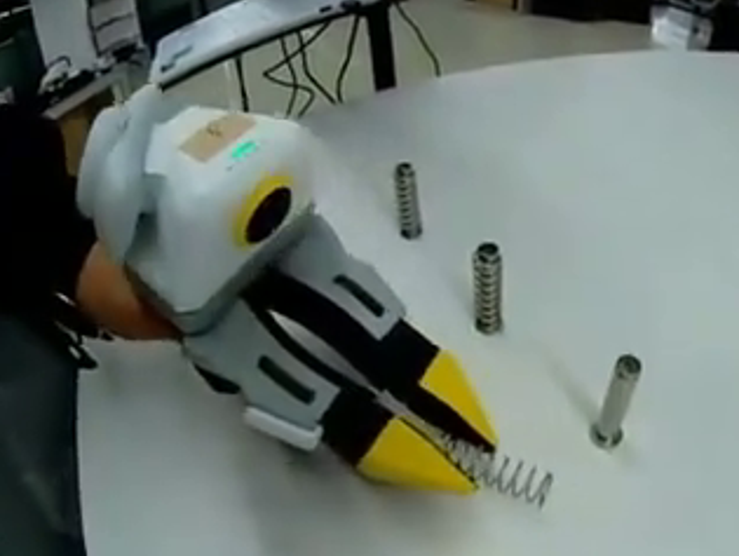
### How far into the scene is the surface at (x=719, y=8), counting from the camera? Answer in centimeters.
314.2 cm

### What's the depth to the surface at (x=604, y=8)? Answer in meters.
4.136 m

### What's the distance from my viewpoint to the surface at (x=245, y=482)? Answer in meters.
0.246 m

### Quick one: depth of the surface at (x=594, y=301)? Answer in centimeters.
29.2 cm

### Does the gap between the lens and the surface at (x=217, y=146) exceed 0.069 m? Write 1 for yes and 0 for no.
1

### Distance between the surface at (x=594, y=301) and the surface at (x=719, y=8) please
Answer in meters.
4.657 m

